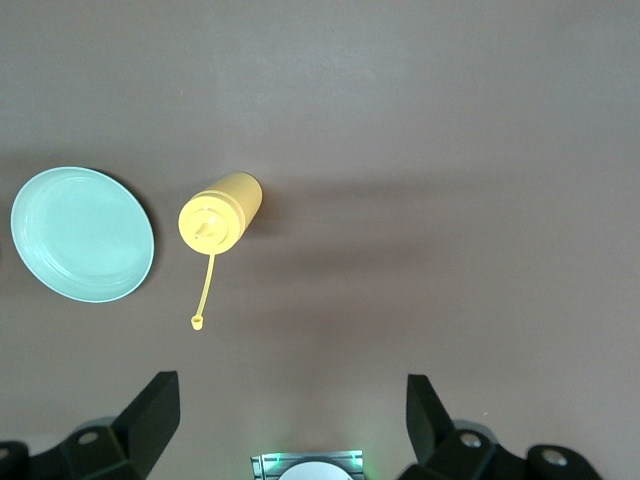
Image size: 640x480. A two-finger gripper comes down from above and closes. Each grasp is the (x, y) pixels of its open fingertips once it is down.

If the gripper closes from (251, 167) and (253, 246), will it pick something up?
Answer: No

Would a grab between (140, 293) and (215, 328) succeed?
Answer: No

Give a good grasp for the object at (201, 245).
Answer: [[177, 214], [247, 242]]

